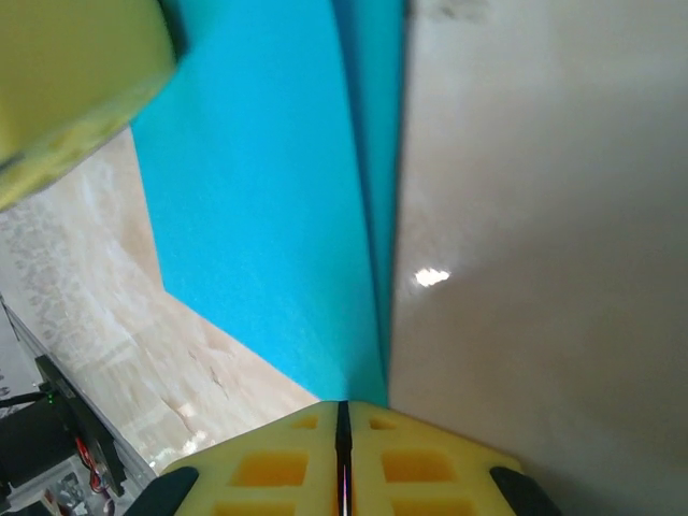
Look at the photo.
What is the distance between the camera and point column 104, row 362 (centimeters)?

~26.0 cm

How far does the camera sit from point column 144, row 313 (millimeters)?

~172 mm

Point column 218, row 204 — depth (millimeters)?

~102 mm

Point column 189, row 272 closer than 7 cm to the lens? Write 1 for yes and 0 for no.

0

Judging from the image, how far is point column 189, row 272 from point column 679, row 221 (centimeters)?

~11.7 cm

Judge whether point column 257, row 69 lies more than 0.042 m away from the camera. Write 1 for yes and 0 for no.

1

